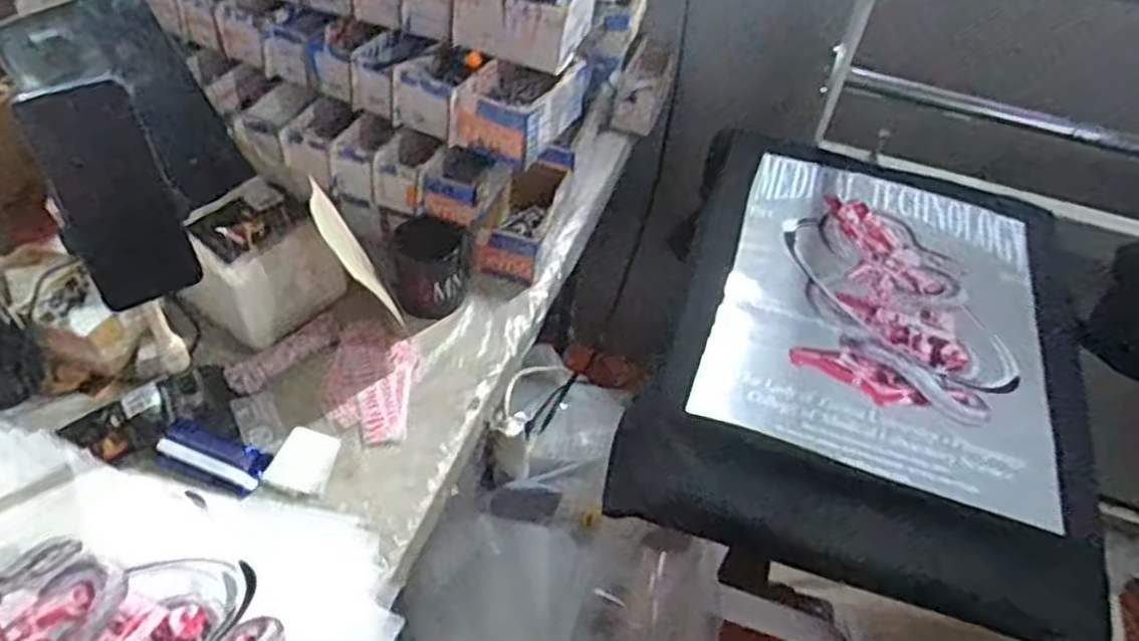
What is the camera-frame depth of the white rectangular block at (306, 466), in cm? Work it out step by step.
Opposite edges: (312, 429), (290, 494)
True size parallel to the image plane ~ 7.2 cm
Apparent size = sqrt((312 - 290)**2 + (494 - 429)**2) = 69 px
Focal length ~ 780 px
Depth = focal length * true size / apparent size = 780 * 7.2 / 69 = 81.4 cm
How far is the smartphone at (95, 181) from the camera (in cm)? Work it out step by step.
Opposite edges: (66, 86), (152, 300)
True size parallel to the image plane ~ 18.2 cm
Apparent size = sqrt((152 - 66)**2 + (300 - 86)**2) = 231 px
Depth = focal length * true size / apparent size = 780 * 18.2 / 231 = 61.5 cm
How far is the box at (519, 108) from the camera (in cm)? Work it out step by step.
Opposite edges: (450, 112), (581, 112)
True size parallel to the image plane ~ 16.0 cm
Apparent size = 581 - 450 = 131 px
Depth = focal length * true size / apparent size = 780 * 16.0 / 131 = 95.3 cm
